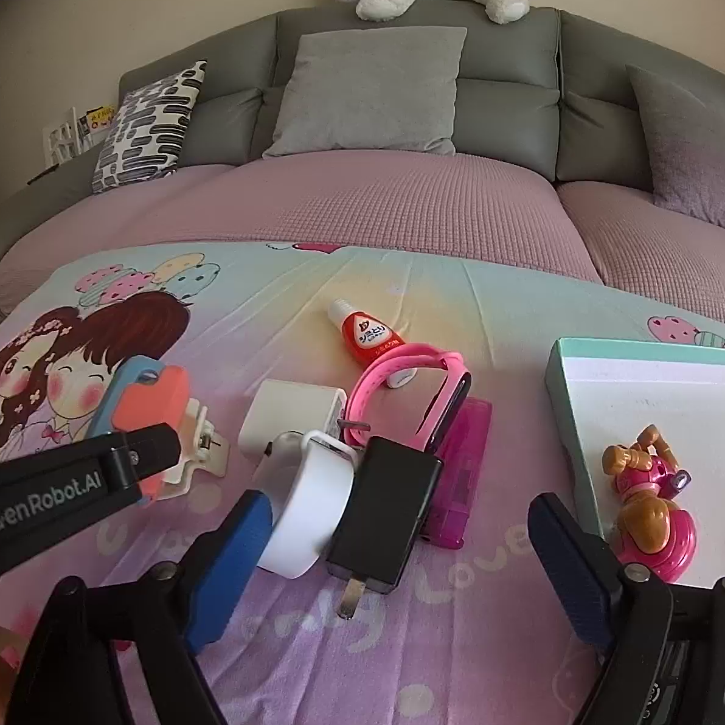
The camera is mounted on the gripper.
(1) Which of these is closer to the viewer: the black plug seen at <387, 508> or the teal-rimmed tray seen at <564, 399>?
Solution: The black plug
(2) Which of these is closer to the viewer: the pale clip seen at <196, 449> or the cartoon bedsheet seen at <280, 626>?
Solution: The cartoon bedsheet
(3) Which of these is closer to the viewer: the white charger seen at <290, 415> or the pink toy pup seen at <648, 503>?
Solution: The pink toy pup
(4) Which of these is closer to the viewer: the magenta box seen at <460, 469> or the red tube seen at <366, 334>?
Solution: The magenta box
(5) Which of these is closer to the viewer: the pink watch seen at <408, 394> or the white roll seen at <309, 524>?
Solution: The white roll
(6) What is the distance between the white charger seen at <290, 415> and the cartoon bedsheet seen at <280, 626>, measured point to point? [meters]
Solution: 0.093m
